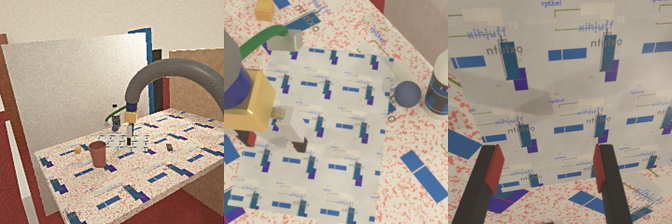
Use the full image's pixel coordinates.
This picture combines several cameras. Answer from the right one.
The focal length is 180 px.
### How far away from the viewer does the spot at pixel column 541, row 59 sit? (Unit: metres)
0.123 metres

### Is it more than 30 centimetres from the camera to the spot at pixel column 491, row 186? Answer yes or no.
no

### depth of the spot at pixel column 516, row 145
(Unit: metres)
0.168 metres

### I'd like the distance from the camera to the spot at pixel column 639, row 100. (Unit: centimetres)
15.7 centimetres

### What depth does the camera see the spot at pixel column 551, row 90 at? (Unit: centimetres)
13.9 centimetres

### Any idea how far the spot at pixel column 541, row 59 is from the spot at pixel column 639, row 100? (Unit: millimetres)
94 millimetres

